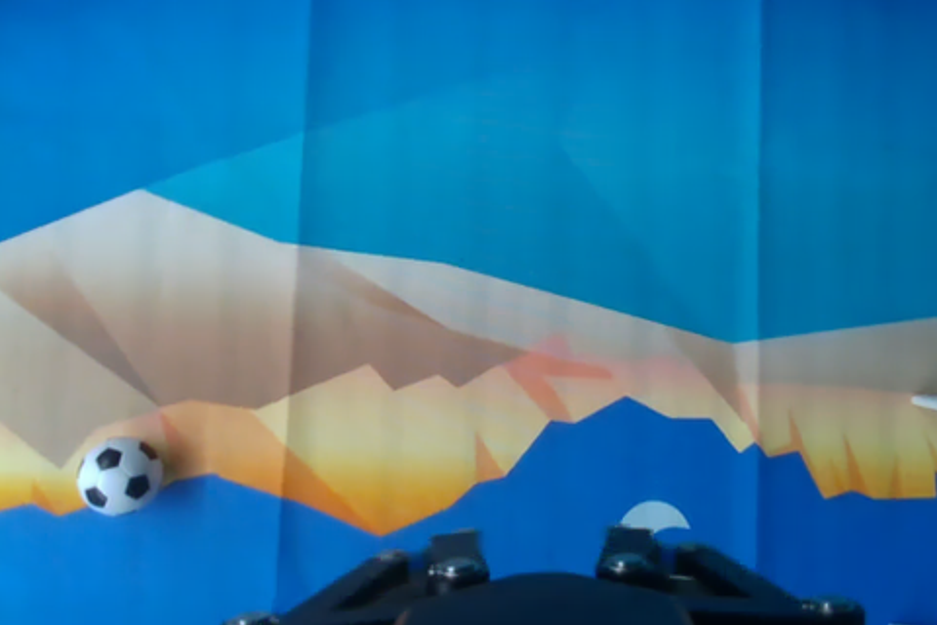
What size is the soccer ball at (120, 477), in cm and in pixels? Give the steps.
Real size ≈ 3.4 cm
Edge pixels: (120, 438), (120, 514)
Apparent size = 514 − 438 = 76 px
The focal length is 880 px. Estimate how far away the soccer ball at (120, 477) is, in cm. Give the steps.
Depth = focal length × real size / apparent size = 880 × 3.4 / 76 = 39.4 cm
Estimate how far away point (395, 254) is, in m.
0.435
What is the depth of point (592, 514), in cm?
43.0
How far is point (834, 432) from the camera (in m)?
0.433
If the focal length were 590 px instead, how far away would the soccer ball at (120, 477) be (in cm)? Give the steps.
Depth = focal length × real size / apparent size = 590 × 3.4 / 76 = 26.4 cm
